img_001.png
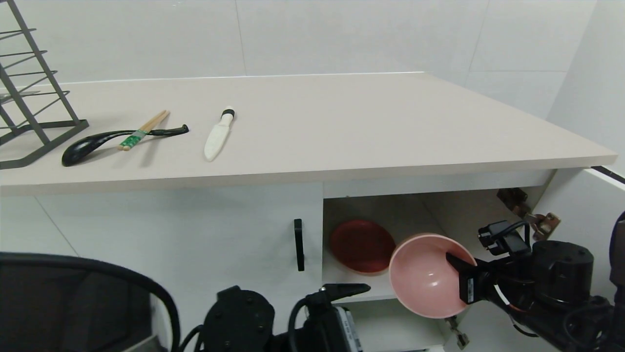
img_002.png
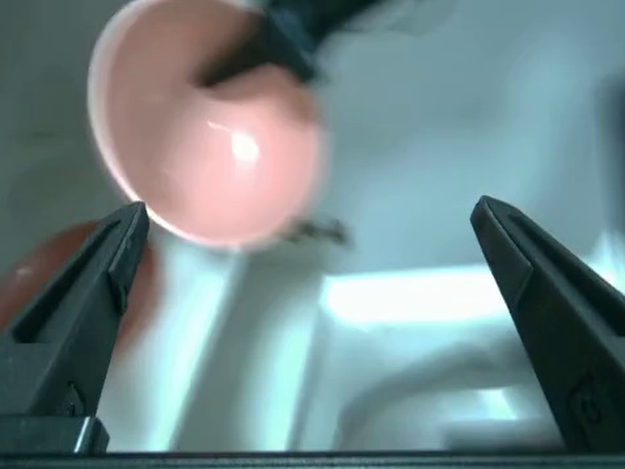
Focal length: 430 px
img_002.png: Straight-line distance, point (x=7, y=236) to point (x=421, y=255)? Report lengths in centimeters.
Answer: It comes to 52.3 centimetres.
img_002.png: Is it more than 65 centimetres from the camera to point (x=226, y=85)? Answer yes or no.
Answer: No.
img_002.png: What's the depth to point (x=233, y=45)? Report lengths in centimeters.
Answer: Roughly 25.9 centimetres from the viewpoint.
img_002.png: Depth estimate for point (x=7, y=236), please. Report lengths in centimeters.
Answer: The camera is 45.0 centimetres from point (x=7, y=236).
